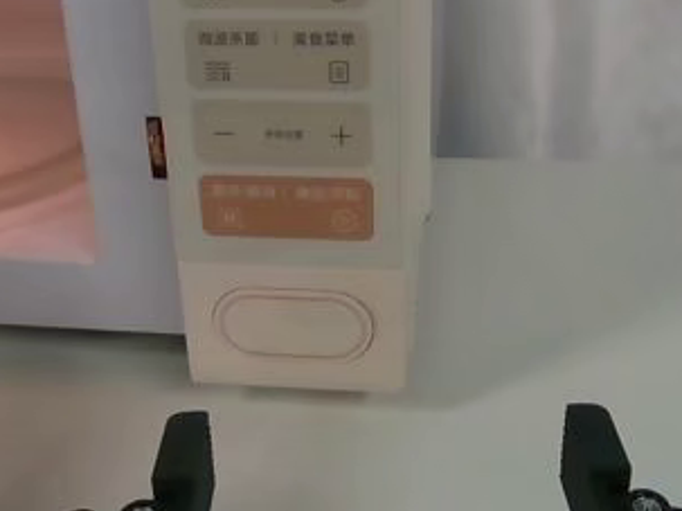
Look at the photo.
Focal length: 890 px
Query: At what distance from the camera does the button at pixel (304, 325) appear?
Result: Depth: 31.4 cm.
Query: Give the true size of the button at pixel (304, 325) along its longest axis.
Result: I make the button at pixel (304, 325) about 5.7 cm.
